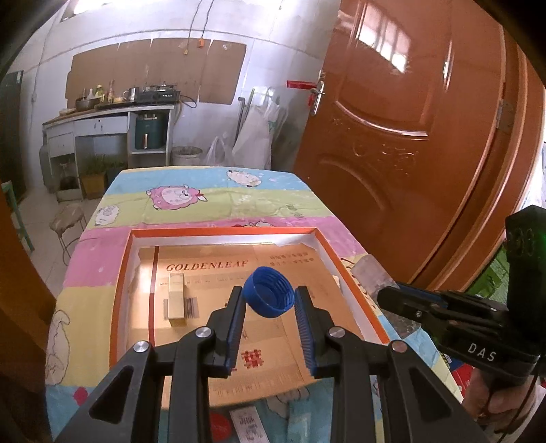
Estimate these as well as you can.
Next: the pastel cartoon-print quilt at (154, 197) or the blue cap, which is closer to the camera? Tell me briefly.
Pretty sure it's the blue cap.

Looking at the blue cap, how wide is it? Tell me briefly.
Around 3.0cm across.

